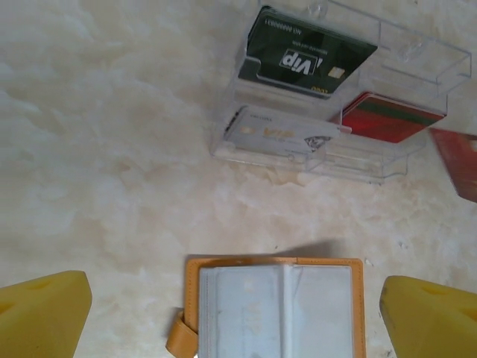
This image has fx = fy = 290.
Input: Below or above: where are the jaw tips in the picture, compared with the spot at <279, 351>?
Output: above
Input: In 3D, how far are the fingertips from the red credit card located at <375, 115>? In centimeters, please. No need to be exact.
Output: roughly 23 cm
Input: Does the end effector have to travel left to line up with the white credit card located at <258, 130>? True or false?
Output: false
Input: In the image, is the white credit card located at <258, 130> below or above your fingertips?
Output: above
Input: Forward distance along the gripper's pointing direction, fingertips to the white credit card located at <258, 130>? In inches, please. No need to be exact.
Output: roughly 7 in
